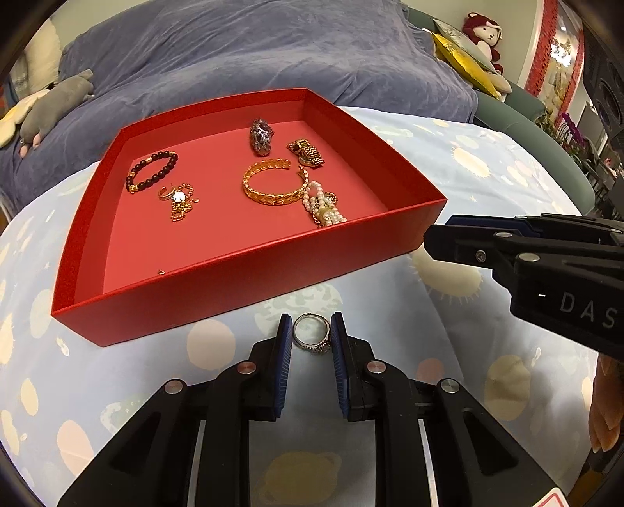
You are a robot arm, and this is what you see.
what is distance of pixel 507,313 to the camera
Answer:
approximately 14.5 cm
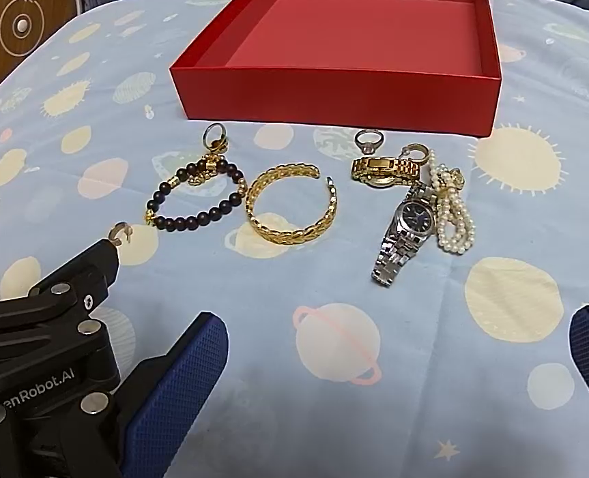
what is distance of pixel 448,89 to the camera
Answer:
approximately 24.3 cm
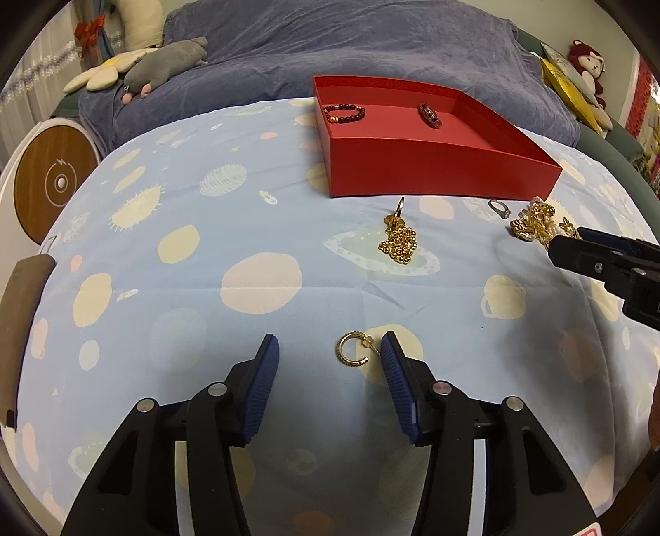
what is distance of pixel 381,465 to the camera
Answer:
approximately 9.1 cm
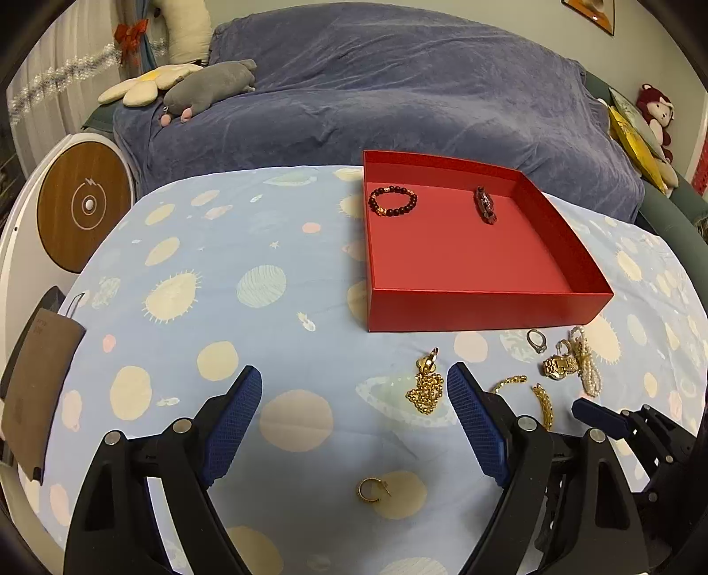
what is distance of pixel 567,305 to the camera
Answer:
approximately 18.7 cm
